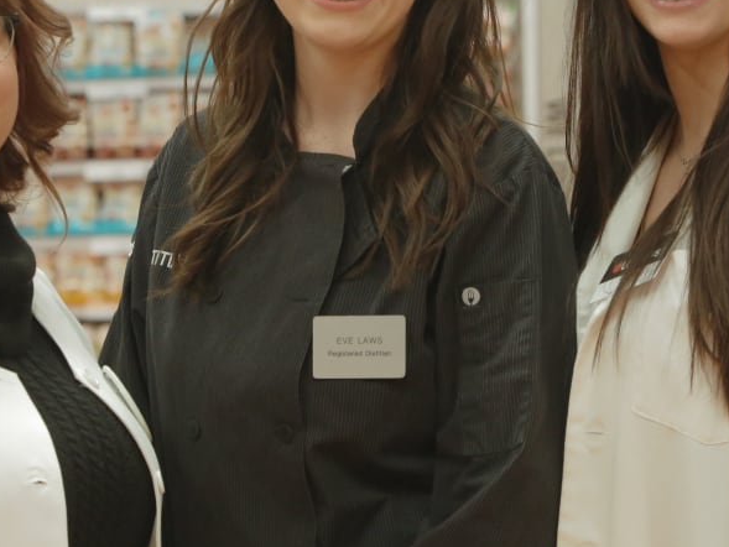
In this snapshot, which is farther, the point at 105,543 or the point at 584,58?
the point at 584,58

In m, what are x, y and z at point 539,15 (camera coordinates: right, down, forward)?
(0.79, -1.17, 7.17)

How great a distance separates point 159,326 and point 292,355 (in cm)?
27

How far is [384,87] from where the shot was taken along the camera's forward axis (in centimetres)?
220

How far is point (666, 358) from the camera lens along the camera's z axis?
2048mm

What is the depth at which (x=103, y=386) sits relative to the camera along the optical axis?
2105mm

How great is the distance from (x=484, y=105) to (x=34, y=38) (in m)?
0.62

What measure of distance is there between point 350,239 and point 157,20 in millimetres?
5389

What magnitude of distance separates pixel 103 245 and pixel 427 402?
18.1 feet

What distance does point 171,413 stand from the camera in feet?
7.19

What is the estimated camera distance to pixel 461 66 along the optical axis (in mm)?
2199

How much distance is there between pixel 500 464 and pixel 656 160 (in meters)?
0.58

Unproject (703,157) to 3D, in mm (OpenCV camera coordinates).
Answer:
(439, -151, 2072)

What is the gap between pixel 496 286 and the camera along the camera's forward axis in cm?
203

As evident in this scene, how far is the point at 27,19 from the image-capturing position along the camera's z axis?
202cm

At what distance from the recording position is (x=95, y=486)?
6.46 ft

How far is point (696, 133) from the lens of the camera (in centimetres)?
223

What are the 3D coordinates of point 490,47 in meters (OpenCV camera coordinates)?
(0.18, -0.32, 2.25)

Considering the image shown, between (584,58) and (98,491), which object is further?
(584,58)

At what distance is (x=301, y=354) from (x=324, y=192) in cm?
24
